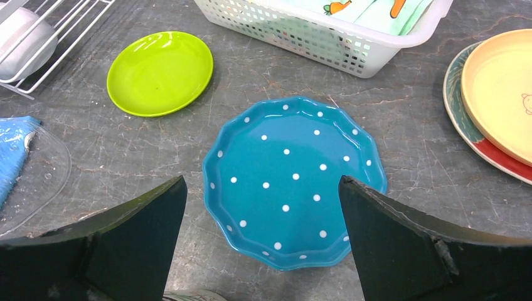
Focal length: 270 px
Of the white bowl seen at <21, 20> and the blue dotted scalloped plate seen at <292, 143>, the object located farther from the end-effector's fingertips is the white bowl.
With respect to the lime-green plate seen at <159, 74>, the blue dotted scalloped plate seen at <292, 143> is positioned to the right in the frame.
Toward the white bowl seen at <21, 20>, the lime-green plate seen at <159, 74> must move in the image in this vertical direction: up.
